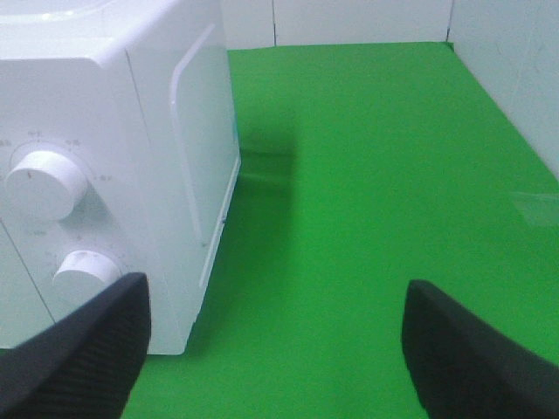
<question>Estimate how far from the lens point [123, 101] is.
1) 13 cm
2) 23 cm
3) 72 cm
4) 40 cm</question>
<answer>2</answer>
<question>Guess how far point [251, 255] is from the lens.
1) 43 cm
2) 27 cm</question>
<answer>1</answer>
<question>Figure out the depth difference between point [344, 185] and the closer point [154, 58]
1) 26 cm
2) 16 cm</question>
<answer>1</answer>
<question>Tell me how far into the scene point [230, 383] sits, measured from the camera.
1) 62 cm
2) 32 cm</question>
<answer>2</answer>
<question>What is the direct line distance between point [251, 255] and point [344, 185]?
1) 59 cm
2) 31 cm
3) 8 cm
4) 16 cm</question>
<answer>4</answer>
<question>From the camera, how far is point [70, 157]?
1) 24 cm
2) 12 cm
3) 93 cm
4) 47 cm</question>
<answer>1</answer>
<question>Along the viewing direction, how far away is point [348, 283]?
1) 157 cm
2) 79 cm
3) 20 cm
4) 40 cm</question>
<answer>4</answer>
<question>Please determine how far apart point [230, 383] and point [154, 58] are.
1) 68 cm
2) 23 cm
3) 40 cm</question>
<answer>2</answer>
